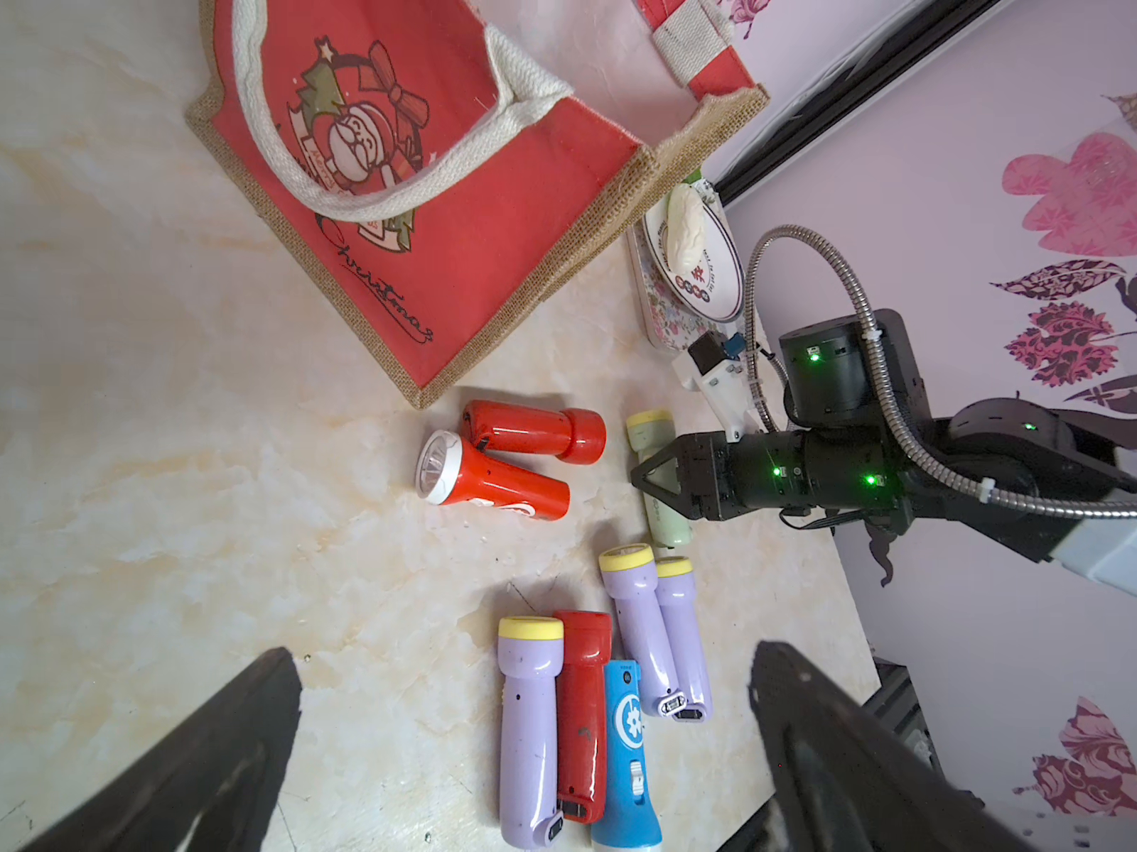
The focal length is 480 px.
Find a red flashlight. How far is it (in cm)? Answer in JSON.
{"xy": [504, 427], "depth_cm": 36.4}
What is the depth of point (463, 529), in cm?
35.7
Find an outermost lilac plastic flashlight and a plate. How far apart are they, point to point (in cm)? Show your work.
Outermost lilac plastic flashlight: pixel (527, 634), depth ≈ 31.8 cm
Plate: pixel (708, 291), depth ≈ 65.5 cm
Gap in the image plane ≈ 38.6 cm
Depth gap = 65.5 − 31.8 = 33.7 cm
Distance = √(gap in the image plane² + depth gap²) = √(38.6² + 33.7²) = 51.2 cm
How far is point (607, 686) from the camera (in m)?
0.355
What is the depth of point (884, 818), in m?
0.066
